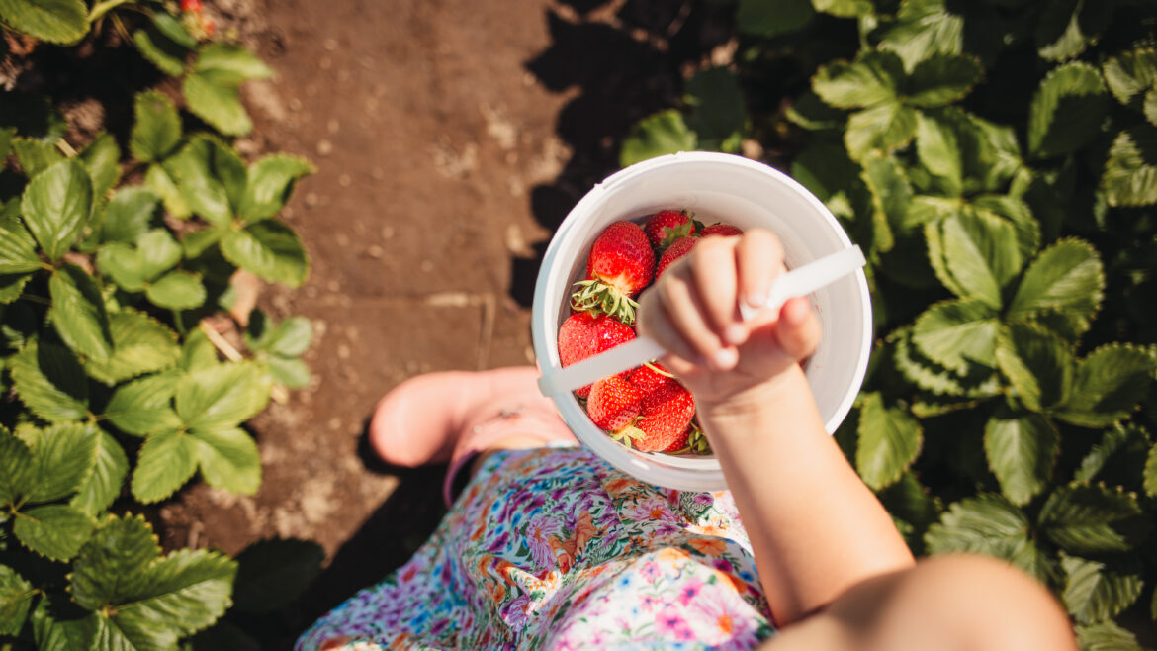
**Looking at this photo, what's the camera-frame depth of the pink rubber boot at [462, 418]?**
~56.0 cm

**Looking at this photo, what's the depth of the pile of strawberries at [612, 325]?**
~32.9 cm

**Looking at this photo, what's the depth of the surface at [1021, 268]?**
~43.8 cm

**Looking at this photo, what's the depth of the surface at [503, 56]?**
~60.9 cm

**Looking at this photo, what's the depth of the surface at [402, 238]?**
~58.9 cm

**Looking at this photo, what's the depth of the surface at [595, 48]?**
~62.3 cm

